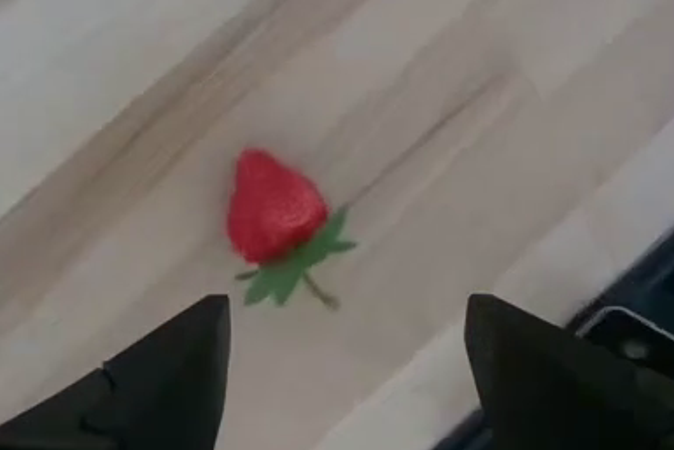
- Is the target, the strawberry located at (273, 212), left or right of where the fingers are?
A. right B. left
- B
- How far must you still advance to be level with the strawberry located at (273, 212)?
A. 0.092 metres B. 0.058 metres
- B
